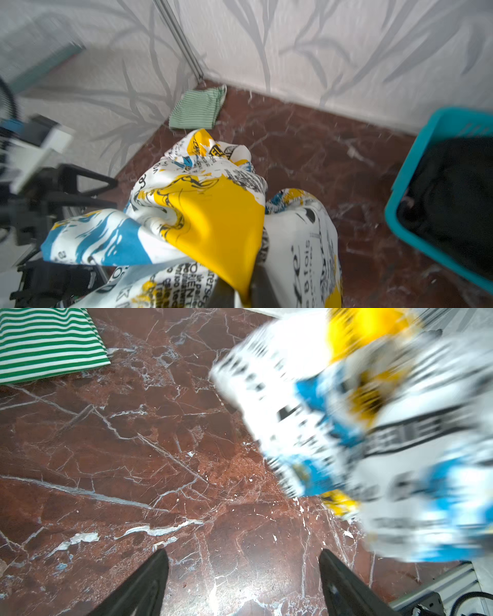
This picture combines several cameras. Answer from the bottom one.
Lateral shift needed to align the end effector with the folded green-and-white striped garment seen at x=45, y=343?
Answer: Left 0.290 m
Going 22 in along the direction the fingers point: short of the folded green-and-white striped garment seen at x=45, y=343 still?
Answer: Nope
